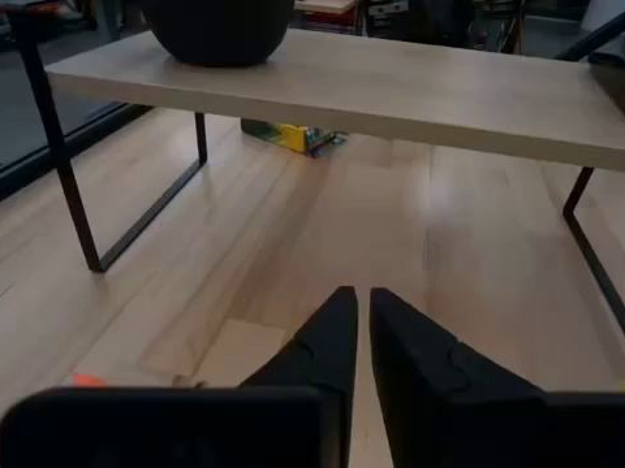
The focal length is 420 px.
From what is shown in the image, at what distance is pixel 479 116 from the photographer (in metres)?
0.228

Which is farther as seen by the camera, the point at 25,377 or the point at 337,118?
the point at 25,377

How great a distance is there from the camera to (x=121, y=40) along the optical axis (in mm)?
304

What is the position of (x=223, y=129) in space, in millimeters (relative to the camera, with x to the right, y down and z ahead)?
(-115, -136, 554)

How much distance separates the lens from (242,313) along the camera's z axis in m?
0.297

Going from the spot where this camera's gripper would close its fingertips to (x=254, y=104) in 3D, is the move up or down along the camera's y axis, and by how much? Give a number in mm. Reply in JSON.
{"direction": "up", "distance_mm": 89}

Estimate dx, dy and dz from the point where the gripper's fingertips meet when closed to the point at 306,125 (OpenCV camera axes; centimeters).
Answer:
(-1.8, -7.8, 11.7)

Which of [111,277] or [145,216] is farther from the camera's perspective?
[145,216]

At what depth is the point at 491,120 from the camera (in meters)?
0.223

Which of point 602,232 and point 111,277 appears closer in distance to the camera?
point 111,277

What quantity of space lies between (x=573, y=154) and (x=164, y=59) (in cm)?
24.7

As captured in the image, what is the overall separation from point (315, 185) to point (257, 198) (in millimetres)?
67

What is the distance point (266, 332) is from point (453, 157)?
1.172 feet

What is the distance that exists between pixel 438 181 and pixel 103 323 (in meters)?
0.357

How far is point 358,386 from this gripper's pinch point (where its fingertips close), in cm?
16.3

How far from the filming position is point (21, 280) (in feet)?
1.034

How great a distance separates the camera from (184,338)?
0.277 metres

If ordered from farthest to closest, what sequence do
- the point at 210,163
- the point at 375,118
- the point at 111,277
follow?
the point at 210,163
the point at 111,277
the point at 375,118

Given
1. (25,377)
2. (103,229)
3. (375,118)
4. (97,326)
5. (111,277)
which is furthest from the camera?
(103,229)

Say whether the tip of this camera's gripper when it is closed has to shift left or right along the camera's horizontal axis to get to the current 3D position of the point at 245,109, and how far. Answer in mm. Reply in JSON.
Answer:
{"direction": "left", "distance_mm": 51}

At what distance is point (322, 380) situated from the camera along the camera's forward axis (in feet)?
0.198

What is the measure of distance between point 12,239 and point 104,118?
0.223 metres

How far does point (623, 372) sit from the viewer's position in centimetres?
27.0

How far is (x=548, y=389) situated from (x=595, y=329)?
79 millimetres

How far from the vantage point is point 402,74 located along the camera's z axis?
28.2 centimetres

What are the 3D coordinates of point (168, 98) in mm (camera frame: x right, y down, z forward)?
(-78, -74, 233)

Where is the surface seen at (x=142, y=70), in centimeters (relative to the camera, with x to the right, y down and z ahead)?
(-10.0, -9.6, 25.2)
